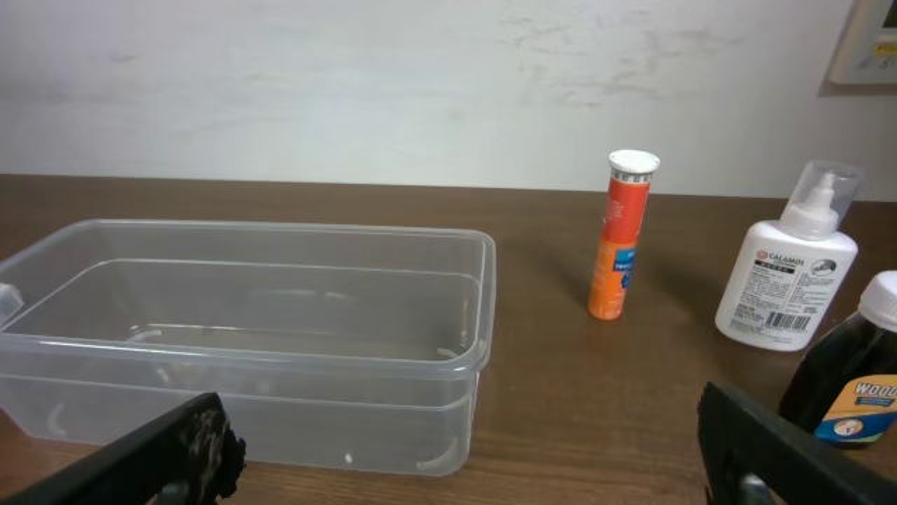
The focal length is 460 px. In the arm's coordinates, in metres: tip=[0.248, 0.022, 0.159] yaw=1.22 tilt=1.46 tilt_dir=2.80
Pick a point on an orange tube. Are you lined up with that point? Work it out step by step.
Orange tube: at (618, 236)
Spot straight below the gripper: below the image
Gap right in the image ≈ 0.126 m
Gap up in the image ≈ 0.237 m
Image right, in the arm's axes = (cos(yaw), sin(yaw)) = (cos(1.22), sin(1.22)) = (0.344, 0.939)
Image up, in the arm's axes = (-sin(yaw), cos(yaw)) = (-0.939, 0.344)
Move = gap right · image right + gap up · image up = 0.126 · (0.344, 0.939) + 0.237 · (-0.939, 0.344) = (-0.179, 0.200) m
Target = tip + move = (0.248, 0.022) + (-0.179, 0.200) = (0.069, 0.222) m
Distance to move = √((-0.179)² + 0.200²) = 0.268 m
Lined up (within 0.02 m)? 0.268 ≥ 0.02, so no
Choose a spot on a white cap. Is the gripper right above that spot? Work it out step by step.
White cap: at (880, 300)
Spot straight below the gripper: below the image
Gap right in the image ≈ 0.218 m
Gap up in the image ≈ 0.121 m
Image right, in the arm's axes = (cos(yaw), sin(yaw)) = (cos(1.22), sin(1.22)) = (0.344, 0.939)
Image up, in the arm's axes = (-sin(yaw), cos(yaw)) = (-0.939, 0.344)
Move = gap right · image right + gap up · image up = 0.218 · (0.344, 0.939) + 0.121 · (-0.939, 0.344) = (-0.039, 0.246) m
Target = tip + move = (0.248, 0.022) + (-0.039, 0.246) = (0.209, 0.268) m
Distance to move = √((-0.039)² + 0.246²) = 0.249 m
Lined up (within 0.02 m)? 0.249 ≥ 0.02, so no
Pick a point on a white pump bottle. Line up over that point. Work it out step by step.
White pump bottle: at (788, 277)
Spot straight below the gripper: below the image
Gap right in the image ≈ 0.231 m
Gap up in the image ≈ 0.194 m
Image right, in the arm's axes = (cos(yaw), sin(yaw)) = (cos(1.22), sin(1.22)) = (0.344, 0.939)
Image up, in the arm's axes = (-sin(yaw), cos(yaw)) = (-0.939, 0.344)
Move = gap right · image right + gap up · image up = 0.231 · (0.344, 0.939) + 0.194 · (-0.939, 0.344) = (-0.103, 0.284) m
Target = tip + move = (0.248, 0.022) + (-0.103, 0.284) = (0.145, 0.306) m
Distance to move = √((-0.103)² + 0.284²) = 0.302 m
Lined up before moving (within 0.02 m)? 0.302 ≥ 0.02, so no
